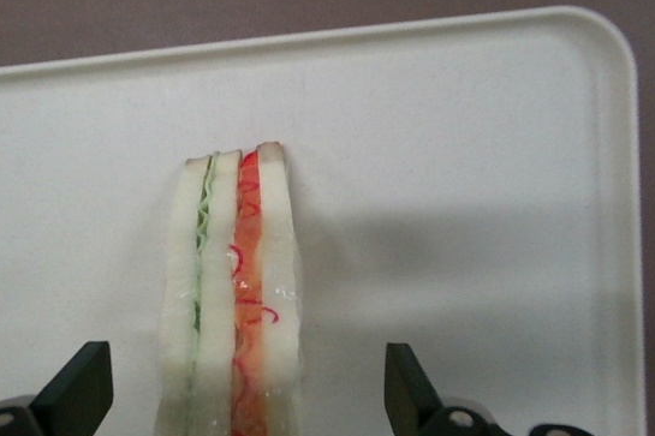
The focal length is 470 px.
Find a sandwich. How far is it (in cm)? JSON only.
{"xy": [233, 316], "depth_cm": 15.3}
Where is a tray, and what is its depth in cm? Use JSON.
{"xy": [476, 208], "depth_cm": 22.5}
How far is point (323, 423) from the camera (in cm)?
23.6
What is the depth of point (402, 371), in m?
0.127
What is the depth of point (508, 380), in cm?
23.3
